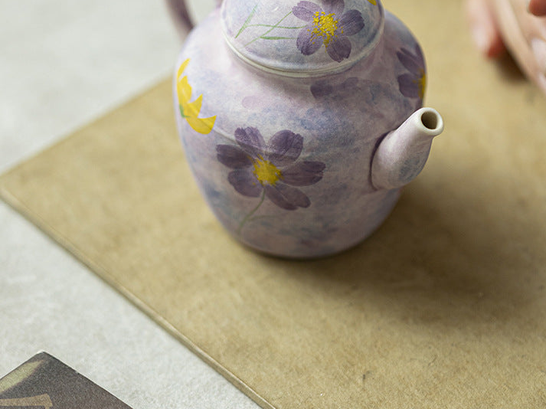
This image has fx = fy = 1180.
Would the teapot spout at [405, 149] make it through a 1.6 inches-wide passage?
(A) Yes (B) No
(A)

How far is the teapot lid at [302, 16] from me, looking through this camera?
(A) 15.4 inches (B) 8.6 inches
(A)

